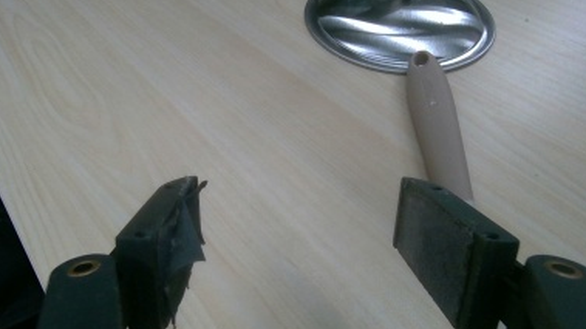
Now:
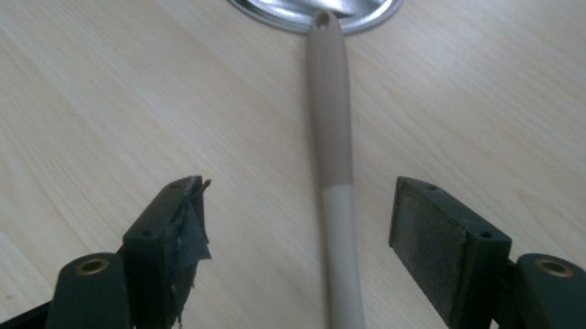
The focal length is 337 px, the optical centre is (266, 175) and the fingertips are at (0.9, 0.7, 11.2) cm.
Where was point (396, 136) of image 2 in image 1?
[508, 160]
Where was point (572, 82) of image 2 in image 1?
out of view
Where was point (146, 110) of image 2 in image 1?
[265, 138]
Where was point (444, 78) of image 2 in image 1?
[551, 106]
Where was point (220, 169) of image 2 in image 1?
[336, 188]
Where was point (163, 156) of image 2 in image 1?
[283, 177]
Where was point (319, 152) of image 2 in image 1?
[432, 173]
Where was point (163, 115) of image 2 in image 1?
[280, 142]
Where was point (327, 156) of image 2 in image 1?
[441, 177]
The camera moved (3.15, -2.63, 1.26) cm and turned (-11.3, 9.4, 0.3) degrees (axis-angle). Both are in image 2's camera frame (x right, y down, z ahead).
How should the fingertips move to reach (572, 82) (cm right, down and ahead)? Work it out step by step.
Same point in image 1: out of view, so can't triangulate
Estimated depth ≈ 22.9 cm
Right of the camera ≈ 21.0 cm
Down from the camera ≈ -6.4 cm
Offset = (right, down, depth) - fingertips = (21.0, -6.4, 22.9) - (0.9, 0.7, 11.2) = (20.1, -7.1, 11.7) cm
Between the fingers? no
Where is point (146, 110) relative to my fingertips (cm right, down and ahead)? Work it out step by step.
Same point in image 1: (265, 138)
Lens distortion: small
Without the rotation = (265, 138) rotated by (11.3, -9.4, -0.3) degrees = (207, 67)
Parallax in x = 207 - 146 = 61 px
Pixels from centre = 207 - 266 = -59 px
Depth = (focal length · move right - pixels from centre · move ahead) / parallax = (337 · 3.15 - (-59) · 1.26) / 61 = (1061.55 - (-74.34)) / 61 = 1135.89 / 61 = 18.6 cm
Right of the camera = (x - centre x) · depth / focal length = (146 - 266) · 18.6 / 337 = -6.6 cm
Down from the camera = (y - centre y) · depth / focal length = (110 - 175) · 18.6 / 337 = -3.6 cm
Offset = (right, down, depth) - fingertips = (-6.6, -3.6, 18.6) - (0.9, 0.7, 11.2) = (-7.5, -4.3, 7.4) cm
Between the fingers? no
